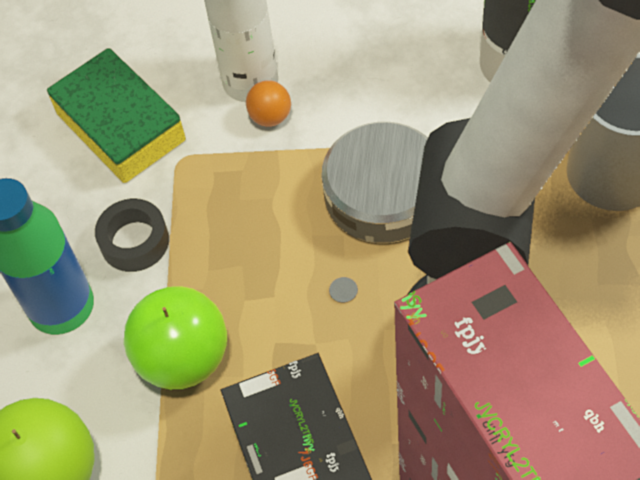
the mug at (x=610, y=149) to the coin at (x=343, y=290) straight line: 20 centimeters
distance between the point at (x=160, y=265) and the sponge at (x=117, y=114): 12 centimeters
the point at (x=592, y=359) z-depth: 46 centimeters
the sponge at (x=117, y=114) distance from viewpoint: 87 centimeters
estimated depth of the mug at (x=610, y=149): 78 centimeters
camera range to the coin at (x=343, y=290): 81 centimeters
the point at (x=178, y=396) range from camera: 78 centimeters
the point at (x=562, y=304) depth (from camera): 80 centimeters
